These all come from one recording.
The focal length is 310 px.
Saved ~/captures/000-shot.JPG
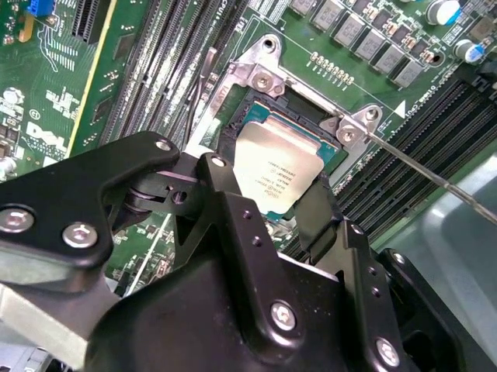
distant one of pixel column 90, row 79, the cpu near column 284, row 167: the cpu near column 284, row 167
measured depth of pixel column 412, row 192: 16.0 centimetres
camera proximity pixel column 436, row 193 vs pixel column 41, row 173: pixel column 41, row 173
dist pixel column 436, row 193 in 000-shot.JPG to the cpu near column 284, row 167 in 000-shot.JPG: 8.4 centimetres
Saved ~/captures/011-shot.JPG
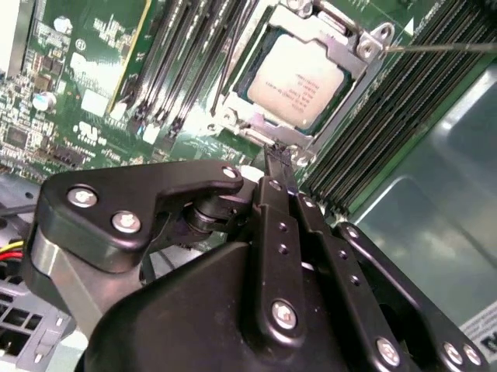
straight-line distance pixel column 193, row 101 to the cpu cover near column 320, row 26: 7.9 centimetres
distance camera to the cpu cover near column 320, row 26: 15.5 centimetres
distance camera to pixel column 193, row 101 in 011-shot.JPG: 17.8 centimetres
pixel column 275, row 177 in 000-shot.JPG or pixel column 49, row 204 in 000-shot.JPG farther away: pixel column 275, row 177 in 000-shot.JPG
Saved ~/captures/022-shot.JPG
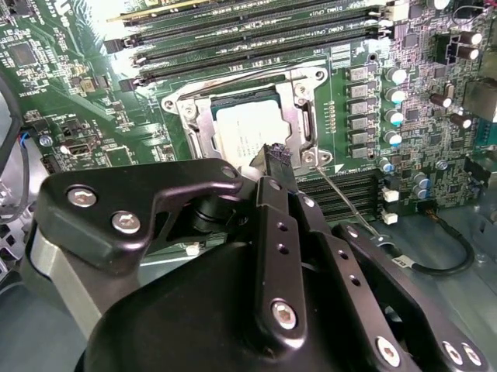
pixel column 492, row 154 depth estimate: 20.4 centimetres
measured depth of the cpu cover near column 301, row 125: 19.3 centimetres
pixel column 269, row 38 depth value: 17.2 centimetres
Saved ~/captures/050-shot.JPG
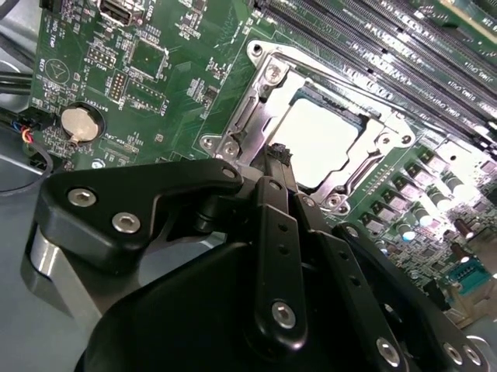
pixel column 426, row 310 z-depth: 9.0 centimetres
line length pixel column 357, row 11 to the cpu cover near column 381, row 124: 5.6 centimetres
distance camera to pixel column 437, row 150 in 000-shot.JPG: 14.6 centimetres
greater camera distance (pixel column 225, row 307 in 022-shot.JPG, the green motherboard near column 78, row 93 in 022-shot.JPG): the green motherboard near column 78, row 93 in 022-shot.JPG
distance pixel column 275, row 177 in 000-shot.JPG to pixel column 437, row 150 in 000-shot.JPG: 7.9 centimetres
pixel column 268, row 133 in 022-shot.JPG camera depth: 19.4 centimetres
